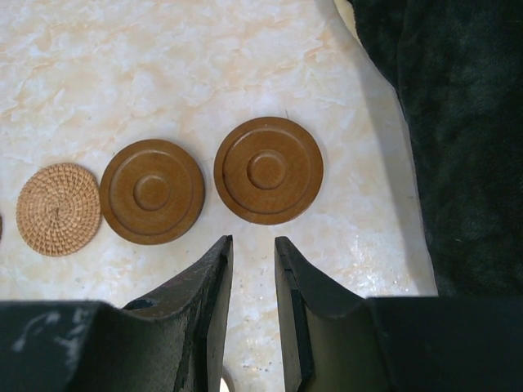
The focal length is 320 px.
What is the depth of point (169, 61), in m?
0.352
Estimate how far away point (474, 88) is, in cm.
19.3
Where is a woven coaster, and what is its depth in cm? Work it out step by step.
Pixel: (59, 216)
Opposite edges: (58, 164), (58, 256)
Apparent size = 256 - 164 = 92 px
True size ≈ 9.8 cm
Depth = focal length · true size / apparent size = 320 · 9.8 / 92 = 34.1 cm
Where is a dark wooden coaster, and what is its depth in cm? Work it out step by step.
Pixel: (270, 162)
Opposite edges: (230, 208), (307, 132)
Apparent size = √((307 - 230)² + (208 - 132)²) = 108 px
True size ≈ 10.8 cm
Depth = focal length · true size / apparent size = 320 · 10.8 / 108 = 32.0 cm
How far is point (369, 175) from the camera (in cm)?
31.8
